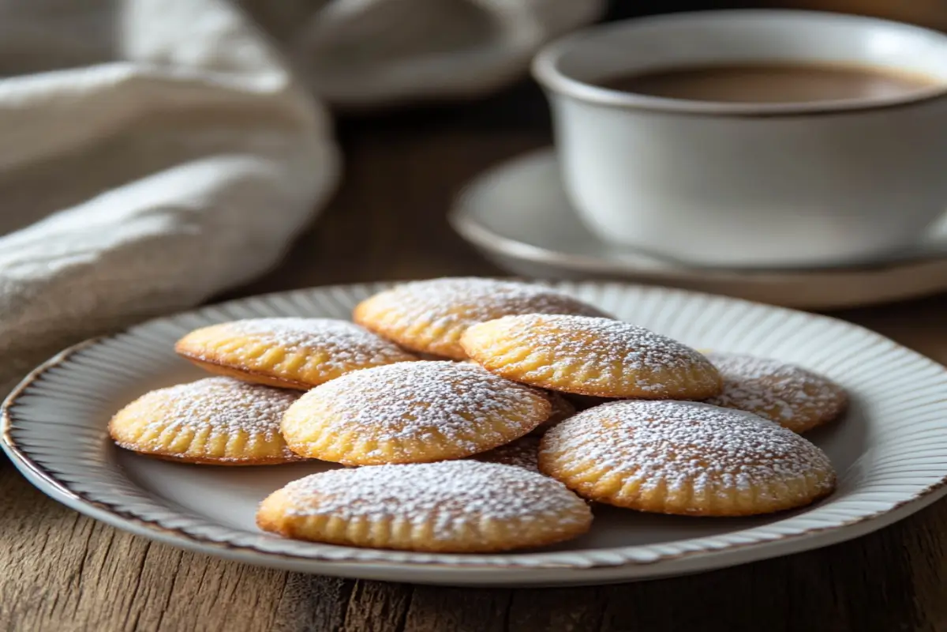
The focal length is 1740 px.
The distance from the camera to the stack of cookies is thirty-nine centimetres.
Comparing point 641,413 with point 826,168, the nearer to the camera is point 641,413.
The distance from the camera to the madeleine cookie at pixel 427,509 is thirty-six centimetres.
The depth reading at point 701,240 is fifty-seven centimetres.
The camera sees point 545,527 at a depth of thirty-six centimetres.
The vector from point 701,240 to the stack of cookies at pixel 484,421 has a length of nineteen centimetres.
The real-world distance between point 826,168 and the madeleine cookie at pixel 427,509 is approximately twenty-three centimetres.
